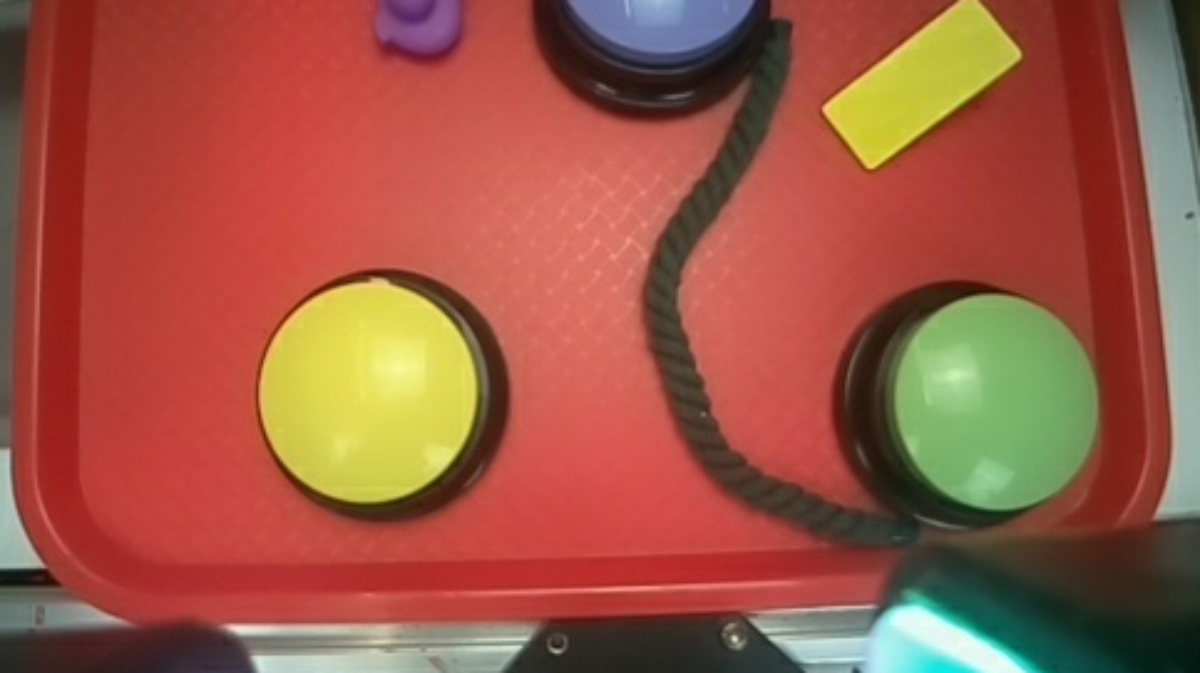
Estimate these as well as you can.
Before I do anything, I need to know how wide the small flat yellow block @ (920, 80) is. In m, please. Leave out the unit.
0.032

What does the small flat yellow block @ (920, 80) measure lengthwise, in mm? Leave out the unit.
68

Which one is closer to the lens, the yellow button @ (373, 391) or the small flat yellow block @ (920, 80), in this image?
yellow button

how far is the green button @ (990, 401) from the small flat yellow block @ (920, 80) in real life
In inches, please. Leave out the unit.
4.8

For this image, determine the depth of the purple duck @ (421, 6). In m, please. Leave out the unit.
0.294

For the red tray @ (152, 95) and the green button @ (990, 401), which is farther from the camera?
red tray

